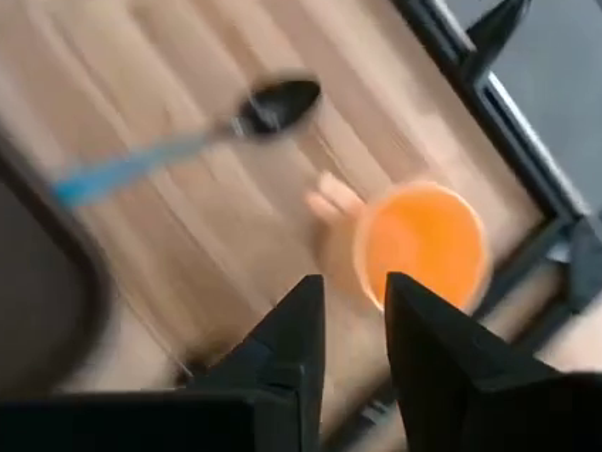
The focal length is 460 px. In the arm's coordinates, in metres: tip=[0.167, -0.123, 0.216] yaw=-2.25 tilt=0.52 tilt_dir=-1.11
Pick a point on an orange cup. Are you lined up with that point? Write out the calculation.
Orange cup: at (422, 246)
Spot straight below the gripper: (247, 274)
Gap right in the picture ~ 0.105 m
Gap up in the picture ~ 0.019 m
Picture right, in the arm's axes = (cos(yaw), sin(yaw)) = (cos(-2.25), sin(-2.25)) = (-0.628, -0.778)
Picture up, in the arm's axes = (-sin(yaw), cos(yaw)) = (0.778, -0.628)
Move = gap right * picture right + gap up * picture up = 0.105 * (-0.628, -0.778) + 0.019 * (0.778, -0.628) = (-0.051, -0.094) m
Goal = tip + move = (0.167, -0.123) + (-0.051, -0.094) = (0.116, -0.217) m
Distance to move = sqrt((-0.051)**2 + (-0.094)**2) = 0.107 m
Lined up (within 0.02 m)? 0.107 >= 0.02, so no
